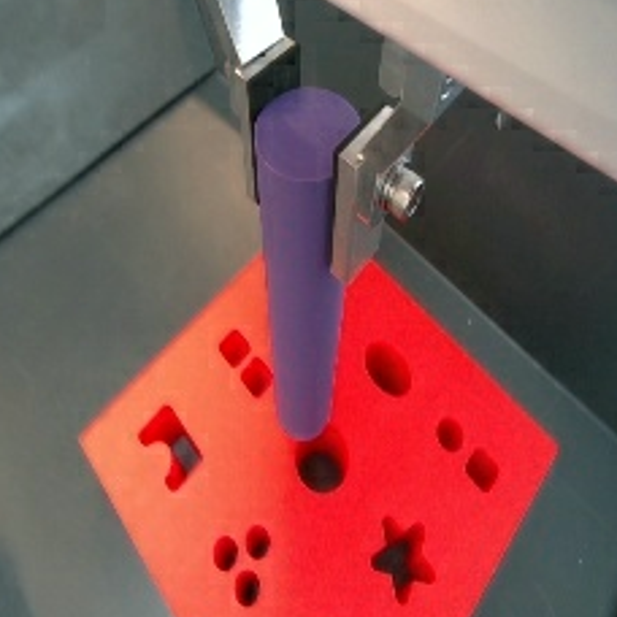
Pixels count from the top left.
As seen in the photo, which lies farther from the camera: point (477,207) or point (355,223)?
point (477,207)

Between point (612,539) and point (307,231), what's the distance? (Unit: mm) Leave out the unit.
322

I need to know: is point (612,77) nearer the camera than point (307,231) is?
Yes

Looking at this photo, what's the depth of point (358,163)? (Unit: mm) Leave out the unit.
111

Please give distance of point (612,77) from point (358,163). (Unit: mm) Leave out the unit.
58

